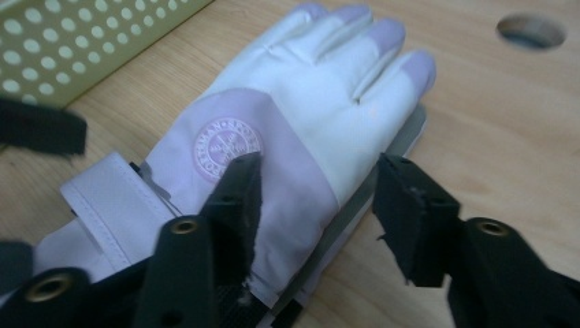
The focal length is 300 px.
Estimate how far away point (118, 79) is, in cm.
27.0
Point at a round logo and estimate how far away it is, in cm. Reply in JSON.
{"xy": [226, 140], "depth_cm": 12.5}
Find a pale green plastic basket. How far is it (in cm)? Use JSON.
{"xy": [69, 38], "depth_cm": 23.2}
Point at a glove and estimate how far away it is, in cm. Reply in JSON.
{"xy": [311, 100], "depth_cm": 14.4}
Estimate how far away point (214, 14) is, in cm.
31.1
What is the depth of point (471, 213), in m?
0.174
